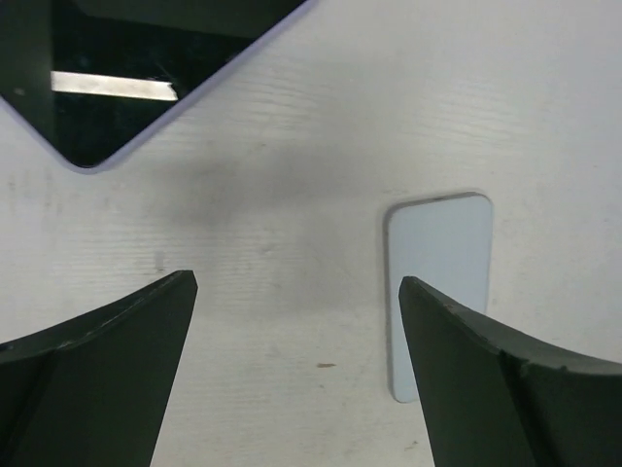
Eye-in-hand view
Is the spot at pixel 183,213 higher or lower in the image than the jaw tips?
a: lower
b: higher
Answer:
b
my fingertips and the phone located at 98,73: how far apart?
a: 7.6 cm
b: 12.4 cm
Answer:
b
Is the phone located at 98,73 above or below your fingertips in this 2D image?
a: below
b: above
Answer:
b
